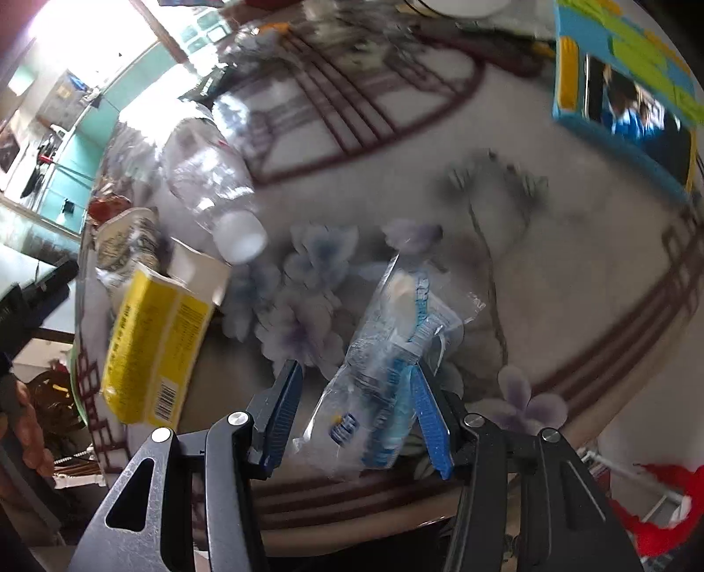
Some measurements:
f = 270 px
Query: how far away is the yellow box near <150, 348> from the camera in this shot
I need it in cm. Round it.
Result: That's 15 centimeters.
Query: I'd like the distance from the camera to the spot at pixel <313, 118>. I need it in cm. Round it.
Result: Roughly 22 centimeters.
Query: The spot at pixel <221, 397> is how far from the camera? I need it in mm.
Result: Close to 180 millimeters.
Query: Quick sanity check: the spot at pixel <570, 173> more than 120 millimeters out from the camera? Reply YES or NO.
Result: YES
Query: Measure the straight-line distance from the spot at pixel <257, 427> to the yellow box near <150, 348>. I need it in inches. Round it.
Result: About 5 inches apart.
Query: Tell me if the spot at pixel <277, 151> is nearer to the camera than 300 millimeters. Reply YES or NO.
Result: YES
